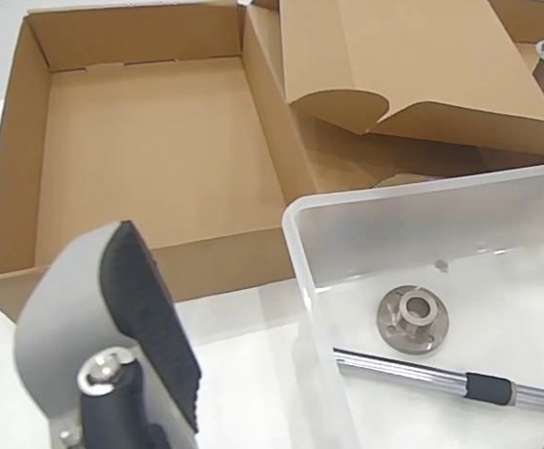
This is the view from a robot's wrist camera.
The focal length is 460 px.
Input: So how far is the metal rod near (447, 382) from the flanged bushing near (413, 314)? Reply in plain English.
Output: The metal rod near (447, 382) and the flanged bushing near (413, 314) are 56 mm apart.
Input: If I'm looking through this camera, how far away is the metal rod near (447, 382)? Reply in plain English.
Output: Seen from the camera, the metal rod near (447, 382) lies at a depth of 316 mm.
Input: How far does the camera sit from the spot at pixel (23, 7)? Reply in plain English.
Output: The image puts the spot at pixel (23, 7) at a depth of 1713 mm.
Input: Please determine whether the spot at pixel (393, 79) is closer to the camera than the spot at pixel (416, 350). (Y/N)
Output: N
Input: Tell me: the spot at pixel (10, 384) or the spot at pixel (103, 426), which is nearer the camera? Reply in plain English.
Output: Between the spot at pixel (10, 384) and the spot at pixel (103, 426), the one that comes first in depth is the spot at pixel (103, 426).
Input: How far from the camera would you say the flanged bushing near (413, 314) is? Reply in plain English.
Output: The flanged bushing near (413, 314) is at a depth of 347 mm.
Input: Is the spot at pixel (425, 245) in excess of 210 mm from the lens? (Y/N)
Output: Y
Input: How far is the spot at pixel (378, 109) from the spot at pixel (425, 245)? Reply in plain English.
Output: The Euclidean distance from the spot at pixel (378, 109) to the spot at pixel (425, 245) measures 119 mm.
